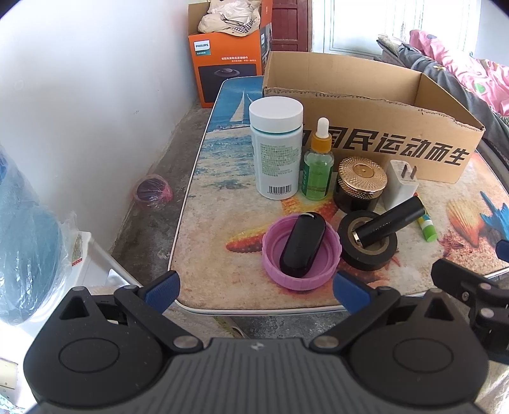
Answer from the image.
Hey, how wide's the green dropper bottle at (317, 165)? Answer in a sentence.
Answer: That'd be about 0.032 m.
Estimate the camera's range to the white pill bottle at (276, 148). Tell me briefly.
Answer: Somewhere near 0.217 m.
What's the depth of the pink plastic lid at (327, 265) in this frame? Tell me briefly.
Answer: 0.204 m or so.
